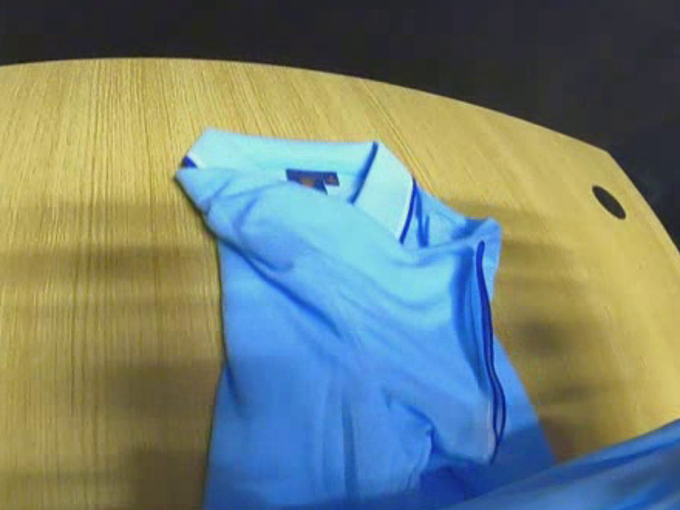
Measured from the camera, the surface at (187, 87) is 41.8 cm away.
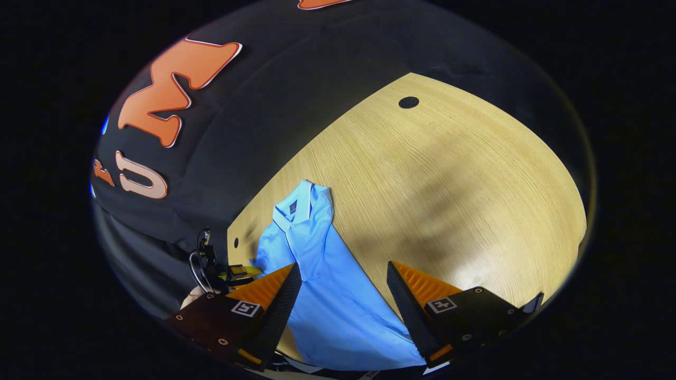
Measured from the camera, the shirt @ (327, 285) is 27.8 cm away.
